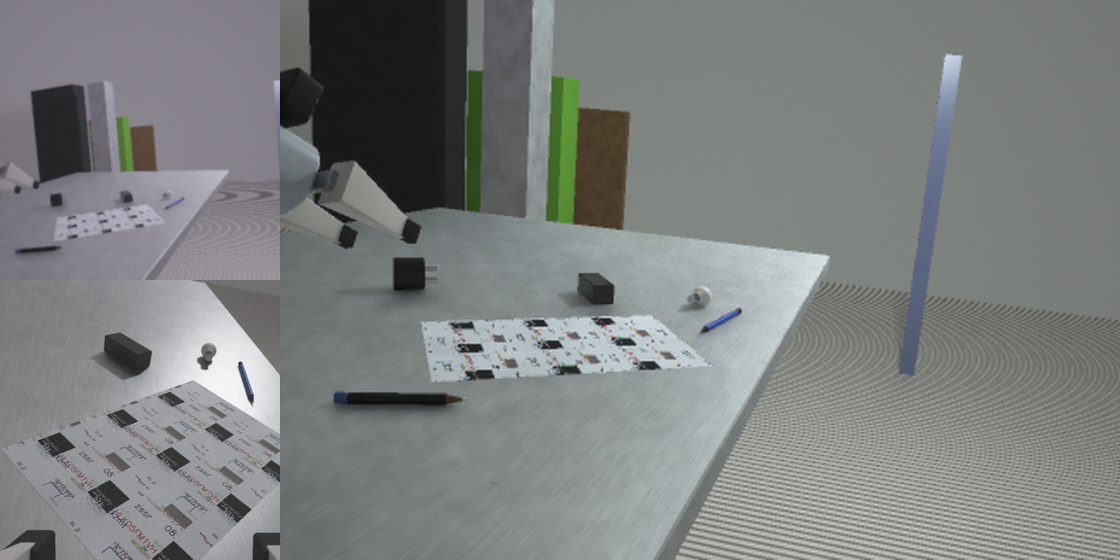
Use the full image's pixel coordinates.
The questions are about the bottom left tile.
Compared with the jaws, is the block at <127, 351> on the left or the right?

left

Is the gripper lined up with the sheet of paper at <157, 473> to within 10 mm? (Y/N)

N

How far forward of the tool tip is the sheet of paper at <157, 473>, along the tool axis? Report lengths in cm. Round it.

24

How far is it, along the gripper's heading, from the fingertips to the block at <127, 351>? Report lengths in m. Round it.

0.41

